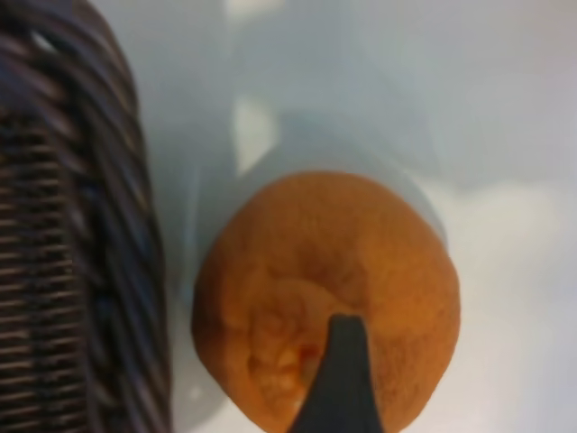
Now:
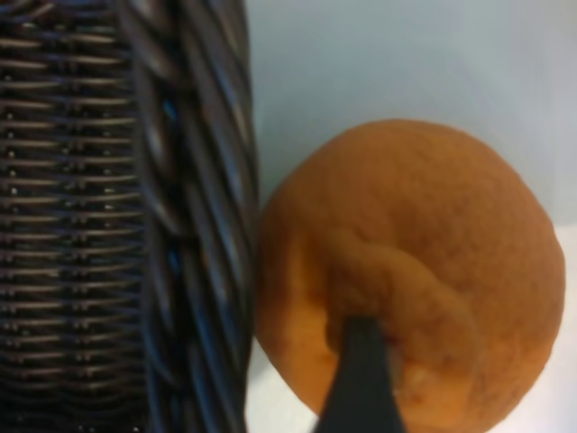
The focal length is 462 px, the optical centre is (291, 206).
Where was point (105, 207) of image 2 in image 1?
[65, 271]
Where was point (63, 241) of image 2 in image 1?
[30, 306]
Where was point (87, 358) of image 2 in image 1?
[59, 408]
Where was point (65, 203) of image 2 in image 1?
[29, 271]
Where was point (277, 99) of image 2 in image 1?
[202, 166]
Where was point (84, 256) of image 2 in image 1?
[48, 316]
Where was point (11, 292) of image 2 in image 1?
out of view
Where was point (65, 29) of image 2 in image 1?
[21, 126]
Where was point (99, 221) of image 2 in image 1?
[60, 284]
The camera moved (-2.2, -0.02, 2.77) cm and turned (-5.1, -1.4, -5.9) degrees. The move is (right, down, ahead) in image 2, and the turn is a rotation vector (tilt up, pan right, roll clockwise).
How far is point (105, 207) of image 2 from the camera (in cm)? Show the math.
In image 1: (65, 271)
Lens distortion: small
With the camera's turn undone = (65, 271) rotated by (5.1, 1.4, 5.9) degrees = (77, 207)
Parallax in x = 77 - 105 = -28 px
Pixels from centre = 77 - 291 = -214 px
Depth = (focal length · move right - pixels from centre · move ahead) / parallax = (462 · (-2.2) - (-214) · 2.77) / (-28) = (-1016.4 - (-592.78)) / (-28) = -423.62 / (-28) = 15.1 cm
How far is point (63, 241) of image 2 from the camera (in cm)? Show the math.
In image 1: (30, 306)
Lens distortion: small
With the camera's turn undone = (30, 306) rotated by (5.1, 1.4, 5.9) degrees = (41, 237)
Parallax in x = 41 - 63 = -22 px
Pixels from centre = 41 - 291 = -250 px
Depth = (focal length · move right - pixels from centre · move ahead) / parallax = (462 · (-2.2) - (-250) · 2.77) / (-22) = (-1016.4 - (-692.5)) / (-22) = -323.9 / (-22) = 14.7 cm
